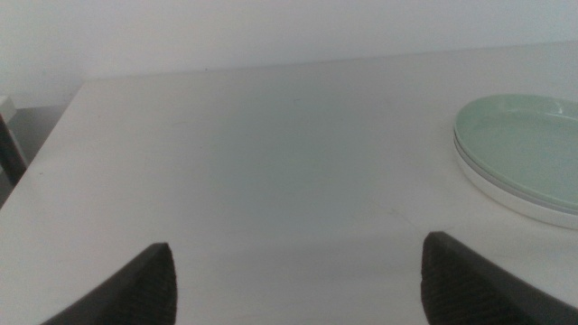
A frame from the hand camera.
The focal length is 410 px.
[INFO] the mint green bowl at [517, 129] approach-axis distance ahead of gripper: 336 mm
[INFO] side offset from the fingertips to the mint green bowl: 249 mm to the right
